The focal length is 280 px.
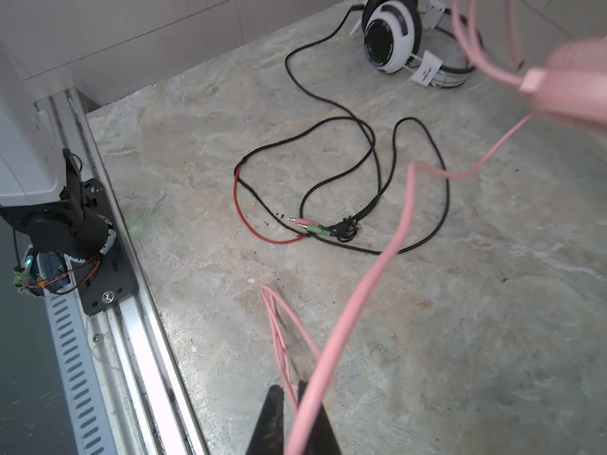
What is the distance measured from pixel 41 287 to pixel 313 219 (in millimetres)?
383

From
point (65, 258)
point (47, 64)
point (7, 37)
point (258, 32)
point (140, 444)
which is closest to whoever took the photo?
point (140, 444)

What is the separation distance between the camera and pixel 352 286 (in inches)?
15.45

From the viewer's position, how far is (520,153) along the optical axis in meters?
0.485

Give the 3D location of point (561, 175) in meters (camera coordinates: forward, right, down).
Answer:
(0.469, 0.404, -0.076)

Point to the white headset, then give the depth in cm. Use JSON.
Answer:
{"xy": [392, 33], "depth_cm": 47.8}

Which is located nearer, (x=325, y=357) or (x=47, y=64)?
(x=325, y=357)

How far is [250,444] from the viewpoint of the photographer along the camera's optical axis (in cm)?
6.6

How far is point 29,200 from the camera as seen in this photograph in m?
0.268

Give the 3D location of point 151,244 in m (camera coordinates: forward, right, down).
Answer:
(0.411, -0.228, 0.024)

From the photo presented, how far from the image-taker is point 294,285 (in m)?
0.391

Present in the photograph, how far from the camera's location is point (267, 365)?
0.351 meters

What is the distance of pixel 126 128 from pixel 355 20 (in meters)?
0.495

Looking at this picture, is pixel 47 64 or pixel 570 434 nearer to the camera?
pixel 570 434

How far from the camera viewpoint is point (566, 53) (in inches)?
9.62

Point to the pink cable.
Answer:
(364, 290)

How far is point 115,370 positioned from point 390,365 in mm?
348

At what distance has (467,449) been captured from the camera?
1.058ft

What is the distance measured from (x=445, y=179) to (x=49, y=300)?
1.986ft
